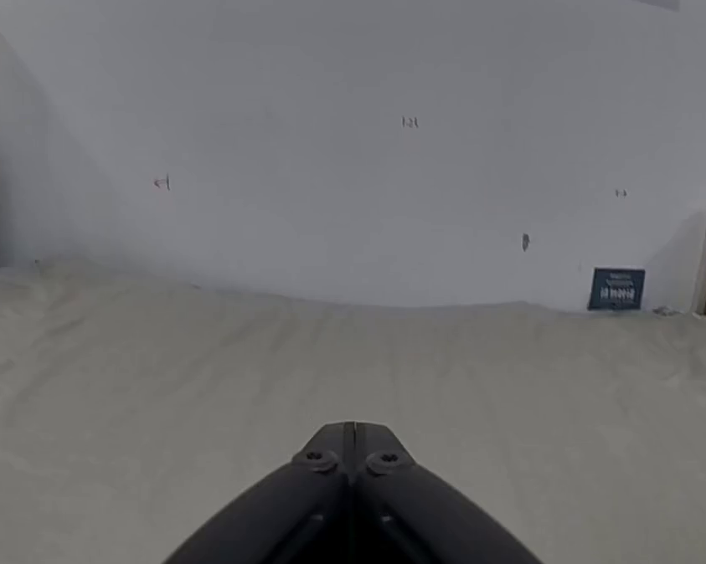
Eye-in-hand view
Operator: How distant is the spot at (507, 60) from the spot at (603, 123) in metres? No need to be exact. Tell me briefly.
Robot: The distance separating the spot at (603, 123) and the spot at (507, 60) is roughly 0.31 metres.
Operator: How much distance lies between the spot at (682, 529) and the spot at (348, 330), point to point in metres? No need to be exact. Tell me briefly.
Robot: The straight-line distance between the spot at (682, 529) and the spot at (348, 330) is 0.72 metres.
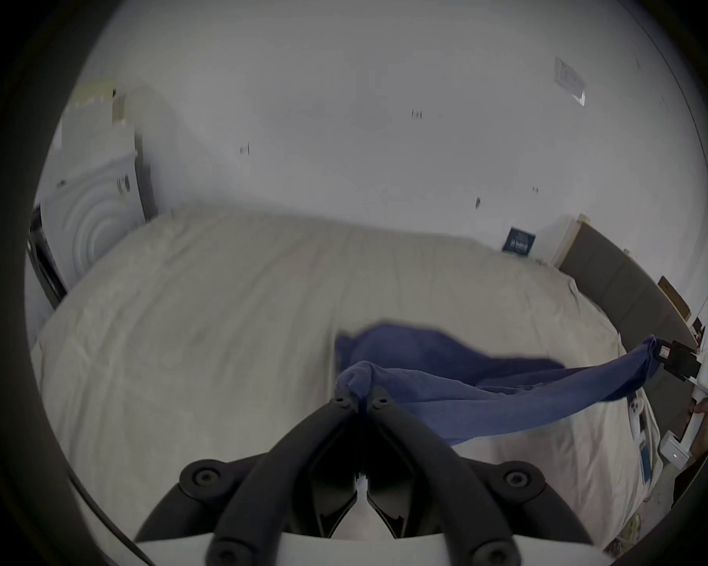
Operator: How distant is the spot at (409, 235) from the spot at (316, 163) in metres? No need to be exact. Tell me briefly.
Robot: The distance separating the spot at (316, 163) and the spot at (409, 235) is roughly 0.45 metres.
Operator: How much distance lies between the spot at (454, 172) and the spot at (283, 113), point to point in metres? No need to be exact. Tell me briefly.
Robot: The straight-line distance between the spot at (454, 172) and the spot at (283, 113) is 0.69 metres.
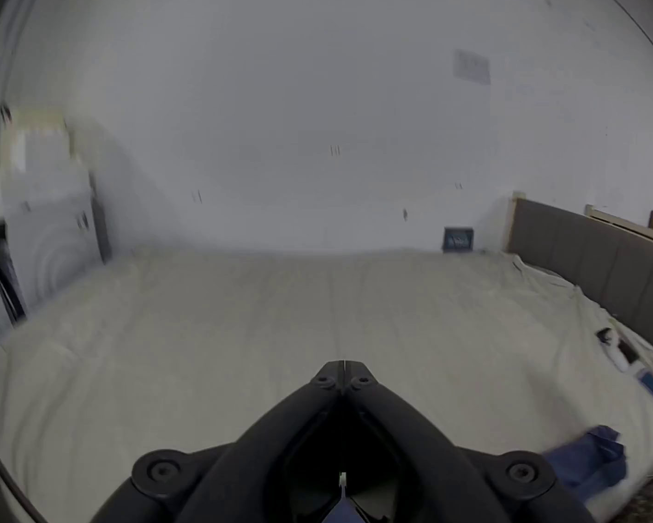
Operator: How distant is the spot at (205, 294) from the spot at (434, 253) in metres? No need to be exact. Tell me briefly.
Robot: The distance separating the spot at (434, 253) and the spot at (205, 294) is roughly 0.99 metres.
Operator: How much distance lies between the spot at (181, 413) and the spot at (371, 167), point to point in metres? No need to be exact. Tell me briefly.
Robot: The straight-line distance between the spot at (181, 413) and the spot at (371, 167) is 1.09 metres.
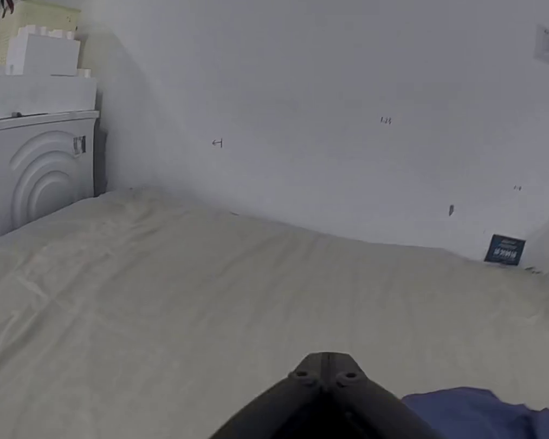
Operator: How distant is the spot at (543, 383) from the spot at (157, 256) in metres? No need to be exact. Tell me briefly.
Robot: The distance separating the spot at (157, 256) and the spot at (543, 383) is roughly 0.98 metres.
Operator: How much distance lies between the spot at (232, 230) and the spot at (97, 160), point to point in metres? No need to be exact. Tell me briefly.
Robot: The straight-line distance between the spot at (232, 230) and the spot at (97, 160) is 0.93 metres.
